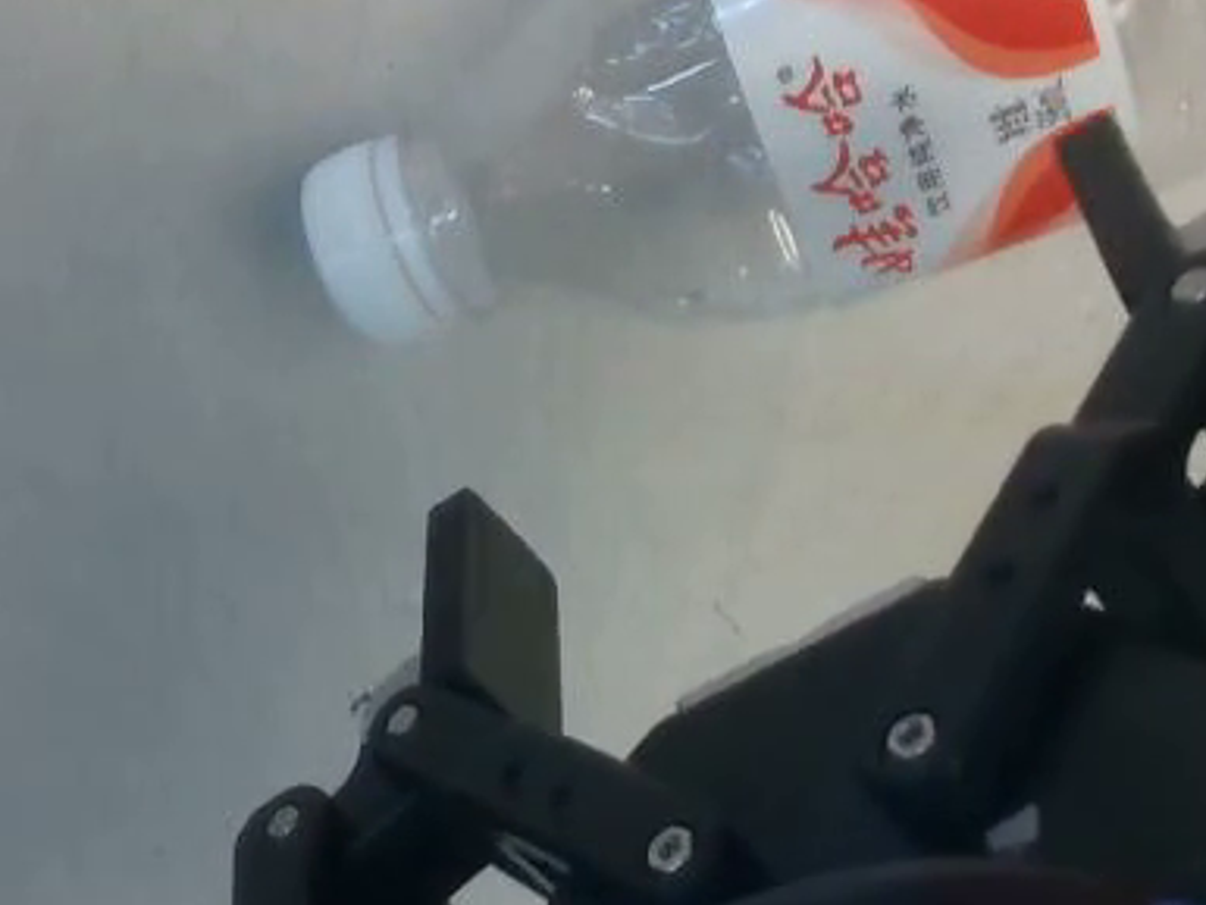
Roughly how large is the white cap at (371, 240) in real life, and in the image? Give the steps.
Actual size ≈ 3.1 cm
Endpoints: (338, 151), (408, 339)
Apparent size = sqrt((408 - 338)^2 + (339 - 151)^2) = 201 px
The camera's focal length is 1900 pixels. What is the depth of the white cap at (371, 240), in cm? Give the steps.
Distance from the camera = focal length * actual size / apparent size = 1900 * 3.1 / 201 = 29.3 cm
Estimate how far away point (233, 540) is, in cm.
38.4
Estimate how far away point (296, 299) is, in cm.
34.8
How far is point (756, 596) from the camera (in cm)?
39.6
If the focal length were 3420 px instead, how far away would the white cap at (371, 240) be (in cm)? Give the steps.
Distance from the camera = focal length * actual size / apparent size = 3420 * 3.1 / 201 = 52.7 cm
